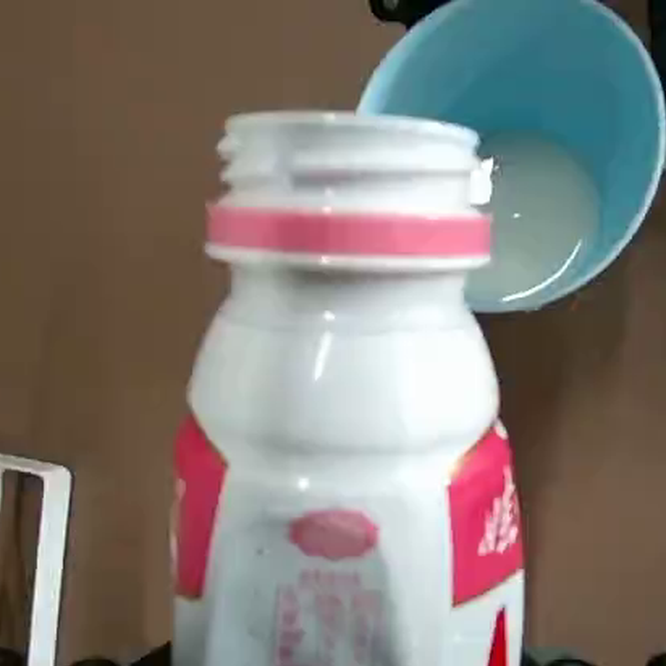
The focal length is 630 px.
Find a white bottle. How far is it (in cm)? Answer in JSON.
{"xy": [348, 484], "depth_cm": 7.6}
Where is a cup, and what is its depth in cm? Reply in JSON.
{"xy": [548, 160], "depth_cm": 21.3}
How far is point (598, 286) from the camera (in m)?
0.225
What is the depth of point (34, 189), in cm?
26.7
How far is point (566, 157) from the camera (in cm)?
21.0
